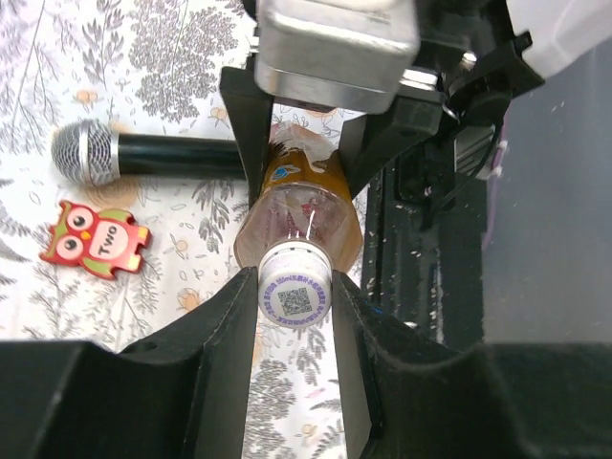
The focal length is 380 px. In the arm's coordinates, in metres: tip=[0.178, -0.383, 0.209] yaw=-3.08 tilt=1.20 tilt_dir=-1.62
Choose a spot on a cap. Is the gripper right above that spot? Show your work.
Cap: at (294, 268)
Where the gripper would land: (295, 278)
Offset right in the image: about -0.003 m
Offset up in the image: about 0.002 m
Image right, in the arm's axes = (cos(yaw), sin(yaw)) = (cos(-3.08), sin(-3.08)) = (-0.998, -0.062)
Image up, in the arm's axes = (-sin(yaw), cos(yaw)) = (0.062, -0.998)
Move = offset right * image right + offset up * image up = -0.003 * (-0.998, -0.062) + 0.002 * (0.062, -0.998) = (0.003, -0.002) m
New position = tip + move = (0.178, -0.383) + (0.003, -0.002) = (0.181, -0.385) m
Distance to move = sqrt(0.003^2 + (-0.002)^2) = 0.004 m
Lined up (within 0.02 m)? 0.004 < 0.02, so yes
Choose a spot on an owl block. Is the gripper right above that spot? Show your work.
Owl block: at (100, 241)
Where the gripper would land: (295, 278)
Offset right in the image: about -0.112 m
Offset up in the image: about 0.052 m
Image right, in the arm's axes = (cos(yaw), sin(yaw)) = (cos(-3.08), sin(-3.08)) = (-0.998, -0.062)
Image up, in the arm's axes = (-sin(yaw), cos(yaw)) = (0.062, -0.998)
Move = offset right * image right + offset up * image up = -0.112 * (-0.998, -0.062) + 0.052 * (0.062, -0.998) = (0.115, -0.045) m
New position = tip + move = (0.178, -0.383) + (0.115, -0.045) = (0.293, -0.428) m
Distance to move = sqrt(0.115^2 + (-0.045)^2) = 0.123 m
Lined up (within 0.02 m)? 0.123 >= 0.02, so no
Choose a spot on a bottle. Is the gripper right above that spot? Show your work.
Bottle: at (300, 231)
Where the gripper would land: (295, 278)
Offset right in the image: about 0.005 m
Offset up in the image: about 0.024 m
Image right, in the arm's axes = (cos(yaw), sin(yaw)) = (cos(-3.08), sin(-3.08)) = (-0.998, -0.062)
Image up, in the arm's axes = (-sin(yaw), cos(yaw)) = (0.062, -0.998)
Move = offset right * image right + offset up * image up = 0.005 * (-0.998, -0.062) + 0.024 * (0.062, -0.998) = (-0.004, -0.024) m
New position = tip + move = (0.178, -0.383) + (-0.004, -0.024) = (0.174, -0.407) m
Distance to move = sqrt((-0.004)^2 + (-0.024)^2) = 0.024 m
Lined up (within 0.02 m)? 0.024 >= 0.02, so no
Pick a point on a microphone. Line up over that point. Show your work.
Microphone: at (90, 153)
Where the gripper would land: (295, 278)
Offset right in the image: about -0.121 m
Offset up in the image: about 0.110 m
Image right, in the arm's axes = (cos(yaw), sin(yaw)) = (cos(-3.08), sin(-3.08)) = (-0.998, -0.062)
Image up, in the arm's axes = (-sin(yaw), cos(yaw)) = (0.062, -0.998)
Move = offset right * image right + offset up * image up = -0.121 * (-0.998, -0.062) + 0.110 * (0.062, -0.998) = (0.128, -0.102) m
New position = tip + move = (0.178, -0.383) + (0.128, -0.102) = (0.306, -0.485) m
Distance to move = sqrt(0.128^2 + (-0.102)^2) = 0.164 m
Lined up to begin with (within 0.02 m)? 0.164 >= 0.02, so no
